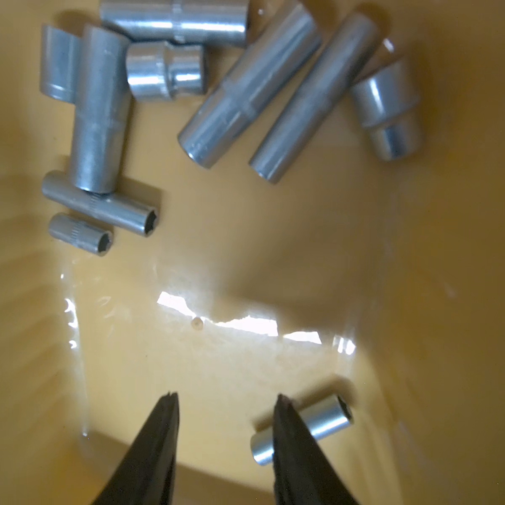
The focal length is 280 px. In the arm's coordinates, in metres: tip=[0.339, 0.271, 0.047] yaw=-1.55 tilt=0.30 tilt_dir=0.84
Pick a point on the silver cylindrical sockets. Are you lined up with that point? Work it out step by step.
Silver cylindrical sockets: pixel (98, 114)
Where the gripper would land: (239, 352)
Gap right in the picture ~ -0.047 m
Gap up in the picture ~ 0.089 m
Picture right, in the arm's axes = (cos(yaw), sin(yaw)) = (cos(-1.55), sin(-1.55)) = (0.021, -1.000)
Picture up, in the arm's axes = (-sin(yaw), cos(yaw)) = (1.000, 0.021)
Move = gap right * picture right + gap up * picture up = -0.047 * (0.021, -1.000) + 0.089 * (1.000, 0.021) = (0.088, 0.049) m
Goal = tip + move = (0.339, 0.271) + (0.088, 0.049) = (0.427, 0.320) m
Length of the move = sqrt(0.088**2 + 0.049**2) = 0.101 m
Lined up (within 0.02 m)? 0.101 >= 0.02, so no
